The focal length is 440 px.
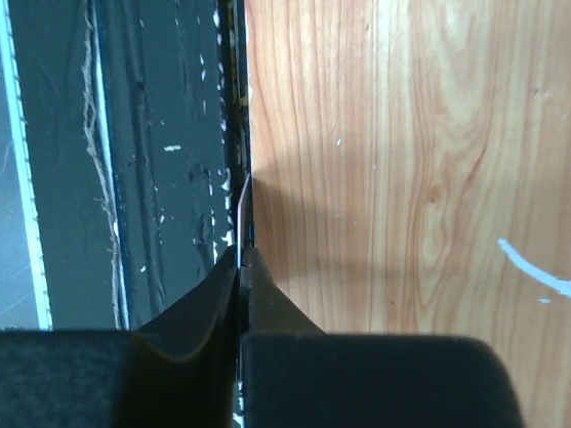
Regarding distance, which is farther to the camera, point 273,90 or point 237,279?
point 273,90

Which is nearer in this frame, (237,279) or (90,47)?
(237,279)

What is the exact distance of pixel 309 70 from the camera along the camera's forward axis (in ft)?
0.570

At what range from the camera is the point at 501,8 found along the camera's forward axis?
0.490 feet

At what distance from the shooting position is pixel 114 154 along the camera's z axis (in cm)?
21.0

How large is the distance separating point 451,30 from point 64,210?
0.198m

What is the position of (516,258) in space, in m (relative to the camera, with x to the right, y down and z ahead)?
(0.083, 0.016, 0.163)

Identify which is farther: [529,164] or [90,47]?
[90,47]

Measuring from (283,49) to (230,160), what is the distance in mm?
52

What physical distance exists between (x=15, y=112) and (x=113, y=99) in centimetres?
6.4

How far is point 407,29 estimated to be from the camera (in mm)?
160

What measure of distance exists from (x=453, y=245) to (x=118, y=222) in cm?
15.3

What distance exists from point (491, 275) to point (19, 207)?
0.235 m

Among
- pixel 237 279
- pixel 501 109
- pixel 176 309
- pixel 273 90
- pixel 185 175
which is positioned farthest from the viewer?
pixel 185 175

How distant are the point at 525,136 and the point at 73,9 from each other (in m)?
0.201

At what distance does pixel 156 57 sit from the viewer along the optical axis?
0.193 meters

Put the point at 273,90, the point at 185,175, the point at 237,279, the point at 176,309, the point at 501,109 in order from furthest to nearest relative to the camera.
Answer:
the point at 185,175
the point at 273,90
the point at 501,109
the point at 237,279
the point at 176,309

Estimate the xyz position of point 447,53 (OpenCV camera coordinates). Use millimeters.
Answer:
(57, -57, 157)

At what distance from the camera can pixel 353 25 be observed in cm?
16.5

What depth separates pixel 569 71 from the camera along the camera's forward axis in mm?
147

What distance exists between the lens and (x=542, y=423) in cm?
17.1

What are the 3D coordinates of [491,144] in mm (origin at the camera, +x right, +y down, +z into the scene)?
(73, -25, 158)

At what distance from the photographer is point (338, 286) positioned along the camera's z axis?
187 millimetres
